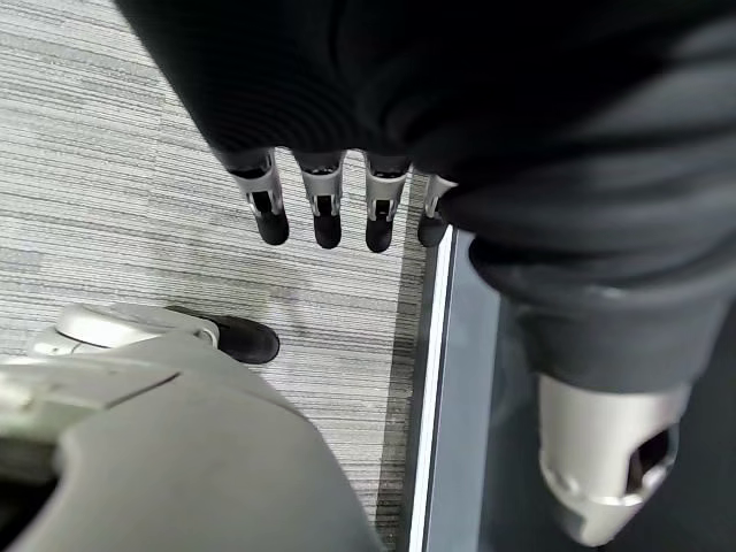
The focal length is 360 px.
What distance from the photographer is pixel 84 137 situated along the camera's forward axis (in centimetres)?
66.3

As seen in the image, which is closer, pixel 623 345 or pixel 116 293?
pixel 623 345

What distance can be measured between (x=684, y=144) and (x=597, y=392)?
0.046m

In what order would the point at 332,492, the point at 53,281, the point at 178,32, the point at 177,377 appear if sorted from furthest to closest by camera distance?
the point at 53,281 → the point at 177,377 → the point at 332,492 → the point at 178,32

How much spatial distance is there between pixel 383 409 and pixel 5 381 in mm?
760

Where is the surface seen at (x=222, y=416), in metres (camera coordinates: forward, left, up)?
(0.136, 0.058, -0.045)

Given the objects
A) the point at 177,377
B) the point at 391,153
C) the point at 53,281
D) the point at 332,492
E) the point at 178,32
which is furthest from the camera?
the point at 53,281

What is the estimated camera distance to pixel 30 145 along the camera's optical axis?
2.072ft

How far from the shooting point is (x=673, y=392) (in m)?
0.070

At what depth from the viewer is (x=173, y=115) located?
0.720 metres

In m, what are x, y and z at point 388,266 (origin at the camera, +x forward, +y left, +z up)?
(0.855, -0.029, 0.073)

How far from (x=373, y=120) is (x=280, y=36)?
0.021 metres

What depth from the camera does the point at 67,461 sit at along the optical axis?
8.4 centimetres

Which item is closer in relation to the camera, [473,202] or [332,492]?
[473,202]

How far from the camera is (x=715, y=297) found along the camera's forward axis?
0.059 metres

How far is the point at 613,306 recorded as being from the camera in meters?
0.061

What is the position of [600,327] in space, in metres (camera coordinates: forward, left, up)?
(0.064, -0.040, -0.005)

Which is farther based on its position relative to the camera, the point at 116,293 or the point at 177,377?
the point at 116,293

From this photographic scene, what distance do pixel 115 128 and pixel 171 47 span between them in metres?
0.812

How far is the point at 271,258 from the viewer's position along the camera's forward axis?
2.495 ft

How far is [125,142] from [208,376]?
717 mm

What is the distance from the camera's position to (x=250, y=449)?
4.78 inches

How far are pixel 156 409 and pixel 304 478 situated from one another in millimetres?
55
